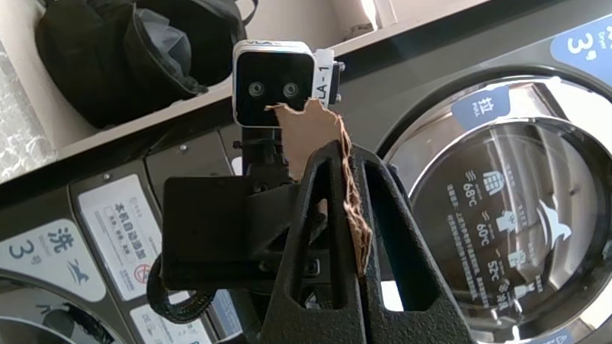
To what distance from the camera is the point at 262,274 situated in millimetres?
212

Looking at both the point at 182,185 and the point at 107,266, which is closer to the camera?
the point at 182,185

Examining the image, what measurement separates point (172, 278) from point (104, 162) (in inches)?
25.37

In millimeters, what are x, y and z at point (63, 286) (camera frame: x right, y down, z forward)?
(-396, 187, 796)

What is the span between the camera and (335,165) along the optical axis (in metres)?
0.13

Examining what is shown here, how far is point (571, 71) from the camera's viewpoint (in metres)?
0.78

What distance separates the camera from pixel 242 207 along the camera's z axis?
0.712 ft

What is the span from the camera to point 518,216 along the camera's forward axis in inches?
32.47

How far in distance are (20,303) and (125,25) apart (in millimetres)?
493

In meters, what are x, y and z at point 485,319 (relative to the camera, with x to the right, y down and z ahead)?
(0.317, 0.260, 0.870)

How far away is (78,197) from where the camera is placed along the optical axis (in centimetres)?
78.1

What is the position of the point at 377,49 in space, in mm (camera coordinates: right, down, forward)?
(112, -193, 786)

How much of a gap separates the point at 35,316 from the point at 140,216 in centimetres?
25.7

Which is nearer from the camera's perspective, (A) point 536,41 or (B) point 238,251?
(B) point 238,251

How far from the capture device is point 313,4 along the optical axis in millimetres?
1074

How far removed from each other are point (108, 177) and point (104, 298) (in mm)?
200

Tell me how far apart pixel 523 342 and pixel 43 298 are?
83.2cm

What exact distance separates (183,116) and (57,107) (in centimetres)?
23.1

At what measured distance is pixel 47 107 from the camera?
0.81m

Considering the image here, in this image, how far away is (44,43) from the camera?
85.7cm
